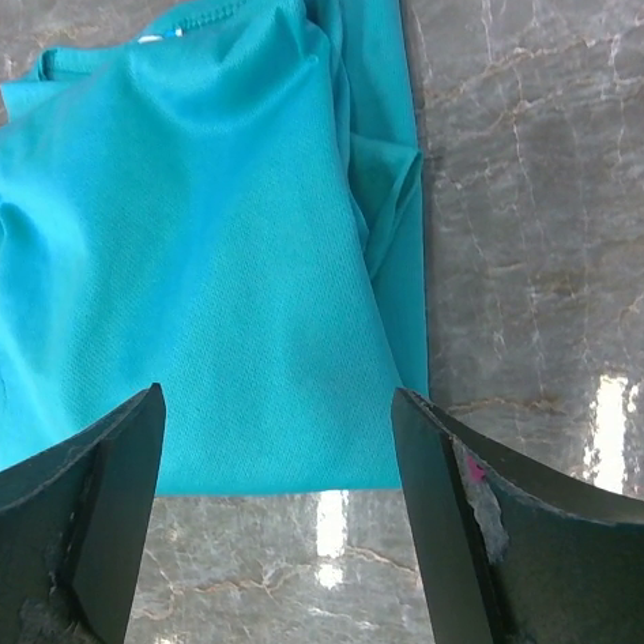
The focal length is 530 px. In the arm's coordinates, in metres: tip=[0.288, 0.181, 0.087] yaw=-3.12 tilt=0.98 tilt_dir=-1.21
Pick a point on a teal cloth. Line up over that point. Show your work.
Teal cloth: at (198, 196)
Spot straight below the gripper: (337, 389)
Gap right in the image: about -0.053 m
Gap up in the image: about 0.074 m
Image right, in the arm's axes = (cos(yaw), sin(yaw)) = (cos(-3.12), sin(-3.12)) = (-1.000, -0.022)
Image up, in the arm's axes = (-sin(yaw), cos(yaw)) = (0.022, -1.000)
Move = gap right * image right + gap up * image up = -0.053 * (-1.000, -0.022) + 0.074 * (0.022, -1.000) = (0.055, -0.073) m
New position = tip + move = (0.288, 0.181) + (0.055, -0.073) = (0.343, 0.108) m
Length of the move = sqrt(0.055^2 + (-0.073)^2) = 0.091 m
Lined up before moving (within 0.02 m)? 0.091 >= 0.02, so no
